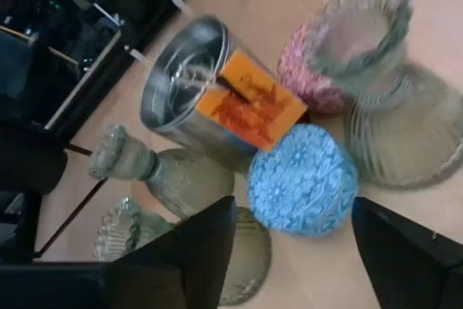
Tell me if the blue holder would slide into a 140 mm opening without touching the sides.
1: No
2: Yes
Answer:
2: Yes
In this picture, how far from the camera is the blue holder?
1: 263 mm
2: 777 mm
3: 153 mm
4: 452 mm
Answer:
3: 153 mm
